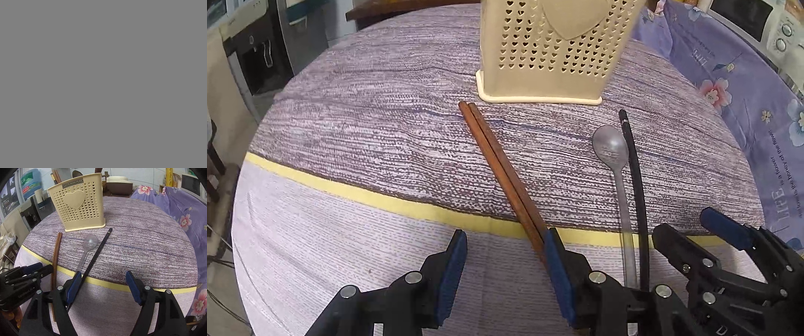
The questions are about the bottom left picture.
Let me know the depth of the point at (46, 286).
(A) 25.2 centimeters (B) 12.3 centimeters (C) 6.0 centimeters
(B)
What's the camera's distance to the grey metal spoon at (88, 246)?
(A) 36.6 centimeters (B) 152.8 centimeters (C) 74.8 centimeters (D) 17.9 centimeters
(D)
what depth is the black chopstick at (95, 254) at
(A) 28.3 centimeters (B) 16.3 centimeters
(B)
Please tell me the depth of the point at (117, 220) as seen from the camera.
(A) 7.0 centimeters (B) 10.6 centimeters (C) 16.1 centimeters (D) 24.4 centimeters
(D)
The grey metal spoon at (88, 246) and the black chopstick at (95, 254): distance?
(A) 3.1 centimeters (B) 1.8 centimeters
(A)
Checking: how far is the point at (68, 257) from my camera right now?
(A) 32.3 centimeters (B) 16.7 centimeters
(B)
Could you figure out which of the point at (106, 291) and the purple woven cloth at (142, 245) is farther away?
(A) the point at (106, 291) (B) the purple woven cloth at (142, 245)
(B)
